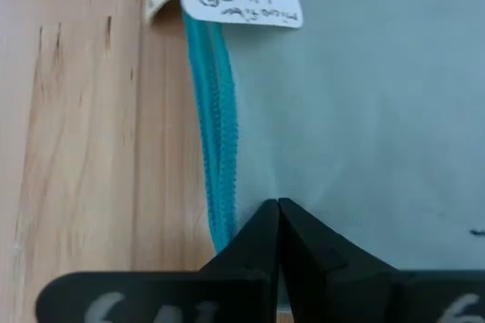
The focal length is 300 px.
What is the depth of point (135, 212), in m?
0.120
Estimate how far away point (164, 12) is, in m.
0.136
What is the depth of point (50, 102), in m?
0.136
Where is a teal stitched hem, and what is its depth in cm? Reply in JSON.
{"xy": [207, 51], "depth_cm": 12.2}
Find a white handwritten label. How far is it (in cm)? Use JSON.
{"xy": [259, 8], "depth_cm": 11.6}
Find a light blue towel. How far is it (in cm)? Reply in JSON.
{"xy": [369, 109], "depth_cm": 11.4}
